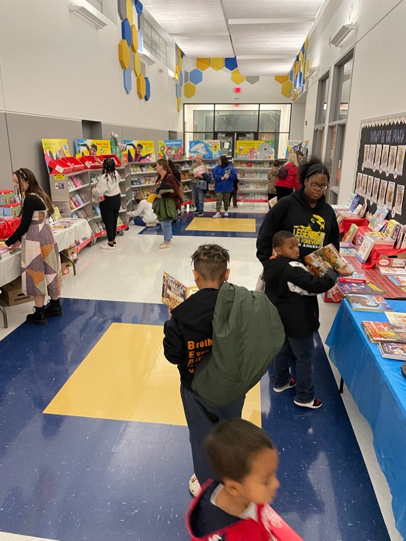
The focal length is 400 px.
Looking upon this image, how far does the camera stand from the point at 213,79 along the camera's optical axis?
14.3 metres

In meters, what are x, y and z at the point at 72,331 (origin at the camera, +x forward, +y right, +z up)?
(3.99, -1.29, -0.60)

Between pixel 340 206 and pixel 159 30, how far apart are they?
9.18 meters

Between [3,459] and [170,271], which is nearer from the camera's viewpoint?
[3,459]

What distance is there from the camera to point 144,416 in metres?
2.76

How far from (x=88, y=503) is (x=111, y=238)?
5.24m

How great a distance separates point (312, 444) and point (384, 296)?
3.89 ft

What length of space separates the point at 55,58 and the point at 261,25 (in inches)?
201

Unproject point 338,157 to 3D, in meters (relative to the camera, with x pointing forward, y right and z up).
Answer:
(7.05, 2.36, 1.97)

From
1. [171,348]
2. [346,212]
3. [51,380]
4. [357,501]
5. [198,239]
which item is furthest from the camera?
[198,239]

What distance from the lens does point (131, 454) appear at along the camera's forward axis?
7.97 ft

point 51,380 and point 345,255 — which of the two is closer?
point 51,380

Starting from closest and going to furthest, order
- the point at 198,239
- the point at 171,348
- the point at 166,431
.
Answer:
the point at 171,348, the point at 166,431, the point at 198,239

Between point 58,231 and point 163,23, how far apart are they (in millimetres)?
7045

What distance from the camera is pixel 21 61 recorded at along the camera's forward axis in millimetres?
5184

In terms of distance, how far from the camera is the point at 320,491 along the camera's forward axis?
218 cm

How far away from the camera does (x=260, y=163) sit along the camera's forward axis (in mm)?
12312

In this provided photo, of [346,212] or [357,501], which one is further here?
[346,212]

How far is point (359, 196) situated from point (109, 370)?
3733mm

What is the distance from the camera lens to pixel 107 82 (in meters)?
7.97

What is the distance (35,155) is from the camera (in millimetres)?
5703

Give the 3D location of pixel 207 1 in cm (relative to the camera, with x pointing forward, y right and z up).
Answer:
(780, 8, 518)

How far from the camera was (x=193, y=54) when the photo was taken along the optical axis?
13.3 m
